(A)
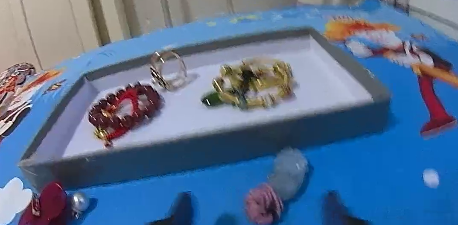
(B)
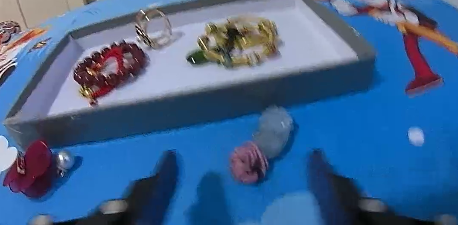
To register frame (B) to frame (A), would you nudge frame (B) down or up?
down
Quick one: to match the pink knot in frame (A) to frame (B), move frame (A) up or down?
up
